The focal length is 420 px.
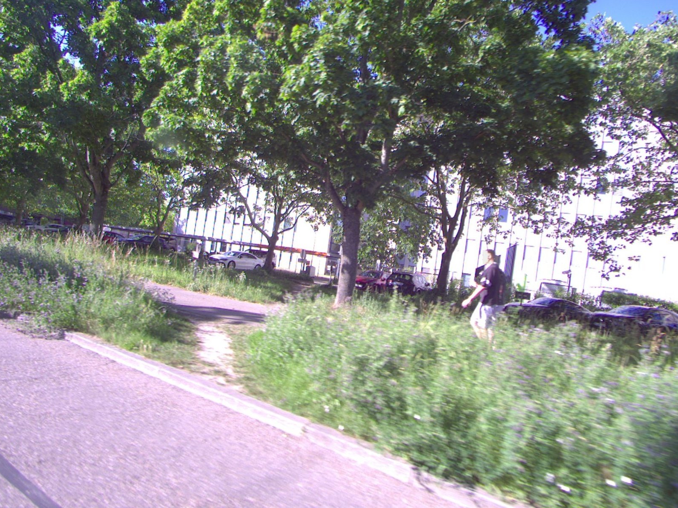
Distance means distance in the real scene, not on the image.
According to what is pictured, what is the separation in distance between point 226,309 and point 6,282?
414cm

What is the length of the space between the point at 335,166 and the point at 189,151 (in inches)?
150

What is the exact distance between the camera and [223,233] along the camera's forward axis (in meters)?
67.9

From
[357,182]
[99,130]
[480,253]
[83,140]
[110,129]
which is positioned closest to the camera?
[357,182]

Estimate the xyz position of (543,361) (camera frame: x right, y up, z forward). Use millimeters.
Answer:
(2171, -1099, 4346)

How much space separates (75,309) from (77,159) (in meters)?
13.8

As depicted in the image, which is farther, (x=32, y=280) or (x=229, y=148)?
(x=229, y=148)

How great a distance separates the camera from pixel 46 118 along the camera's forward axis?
1381 centimetres

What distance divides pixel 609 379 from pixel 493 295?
2.67m

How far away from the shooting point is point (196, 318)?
7.96m

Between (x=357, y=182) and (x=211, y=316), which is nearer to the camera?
(x=211, y=316)

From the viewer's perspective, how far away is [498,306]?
7126 millimetres

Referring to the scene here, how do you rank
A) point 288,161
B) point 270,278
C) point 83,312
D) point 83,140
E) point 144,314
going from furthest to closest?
point 270,278 → point 83,140 → point 288,161 → point 144,314 → point 83,312

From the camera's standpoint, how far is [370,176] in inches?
401

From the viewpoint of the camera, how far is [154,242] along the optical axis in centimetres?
3301

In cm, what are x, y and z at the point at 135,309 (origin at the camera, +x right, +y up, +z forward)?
(-286, -75, 596)

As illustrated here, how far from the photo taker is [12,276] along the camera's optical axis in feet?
20.2

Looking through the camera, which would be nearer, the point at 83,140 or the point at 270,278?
the point at 83,140

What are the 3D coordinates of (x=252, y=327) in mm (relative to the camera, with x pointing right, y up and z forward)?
(-1569, -1285, 7616)

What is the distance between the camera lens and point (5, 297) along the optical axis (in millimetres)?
6400

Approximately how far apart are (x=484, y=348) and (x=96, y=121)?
565 inches

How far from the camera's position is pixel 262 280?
24019 millimetres

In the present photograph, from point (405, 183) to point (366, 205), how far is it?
223 centimetres
